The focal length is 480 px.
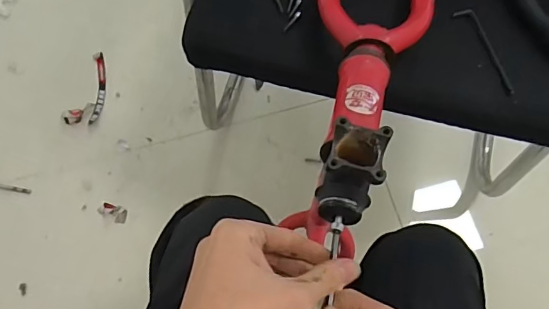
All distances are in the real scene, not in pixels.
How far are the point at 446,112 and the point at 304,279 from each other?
297mm

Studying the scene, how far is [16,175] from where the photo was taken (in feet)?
3.154

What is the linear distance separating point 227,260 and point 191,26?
343mm

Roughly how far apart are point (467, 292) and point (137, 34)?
0.879 meters

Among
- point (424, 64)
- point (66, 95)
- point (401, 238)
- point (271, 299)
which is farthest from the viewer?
point (66, 95)

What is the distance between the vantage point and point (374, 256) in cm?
45.6

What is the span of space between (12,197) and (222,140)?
423mm

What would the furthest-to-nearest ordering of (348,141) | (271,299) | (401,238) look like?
(401,238) > (348,141) > (271,299)

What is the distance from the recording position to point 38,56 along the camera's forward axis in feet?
3.366

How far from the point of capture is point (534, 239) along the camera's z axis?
91.5 cm

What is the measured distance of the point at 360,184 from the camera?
35.9 cm

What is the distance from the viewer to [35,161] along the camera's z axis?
0.967 m

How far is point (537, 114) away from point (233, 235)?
382 millimetres

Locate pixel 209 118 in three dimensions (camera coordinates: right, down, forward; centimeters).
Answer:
(-11.6, -6.4, 85.3)

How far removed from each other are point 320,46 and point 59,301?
2.267ft

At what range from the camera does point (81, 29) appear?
3.440 feet

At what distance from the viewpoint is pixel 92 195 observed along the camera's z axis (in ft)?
3.080

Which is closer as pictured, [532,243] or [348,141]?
[348,141]

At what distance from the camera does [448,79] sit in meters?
0.508

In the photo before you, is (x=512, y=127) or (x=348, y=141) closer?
(x=348, y=141)

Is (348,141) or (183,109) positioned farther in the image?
(183,109)

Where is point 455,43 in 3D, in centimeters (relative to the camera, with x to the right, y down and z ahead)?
(19.6, -12.0, 51.3)

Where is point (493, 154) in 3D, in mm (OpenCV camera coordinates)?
(436, 0, 944)
